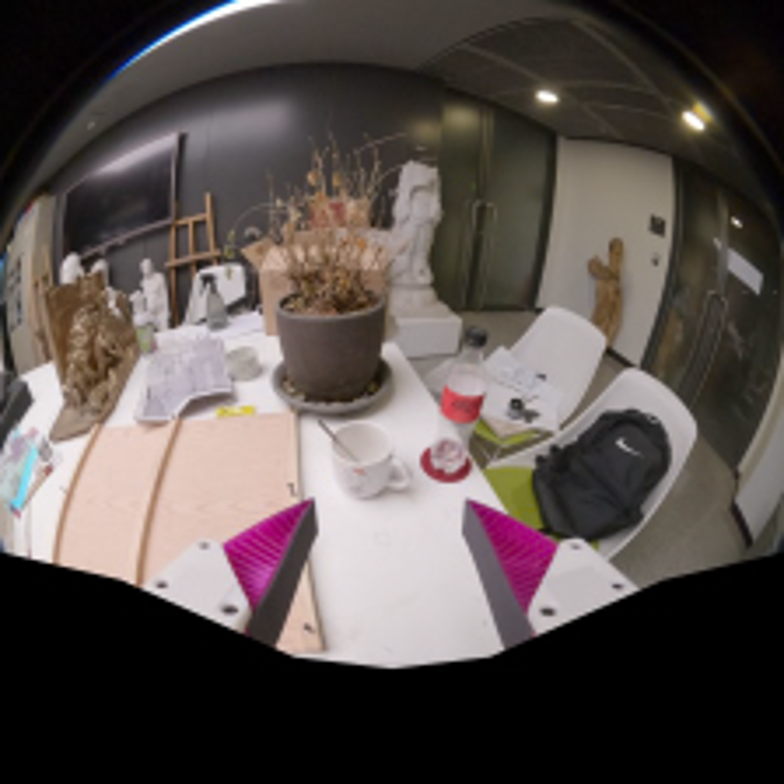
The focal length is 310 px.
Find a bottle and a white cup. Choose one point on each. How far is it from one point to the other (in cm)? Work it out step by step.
Bottle: at (463, 393), depth ≈ 39.1 cm
White cup: at (372, 470), depth ≈ 39.8 cm
Difference in the image plane ≈ 15.7 cm
Depth difference = 39.8 − 39.1 = 0.7 cm
Distance = √(difference in the image plane² + depth difference²) = √(15.7² + 0.7²) = 15.7 cm
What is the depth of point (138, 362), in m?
0.74
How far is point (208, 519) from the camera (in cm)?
36.7
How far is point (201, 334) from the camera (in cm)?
89.4
